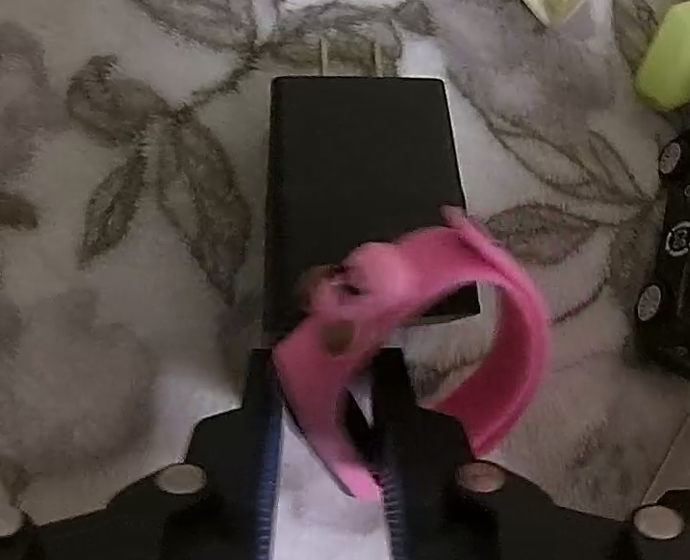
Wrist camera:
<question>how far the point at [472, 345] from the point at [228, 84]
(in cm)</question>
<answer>8.7cm</answer>
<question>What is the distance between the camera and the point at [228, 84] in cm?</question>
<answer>13.7cm</answer>
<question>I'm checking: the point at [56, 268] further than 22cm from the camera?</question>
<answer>No</answer>
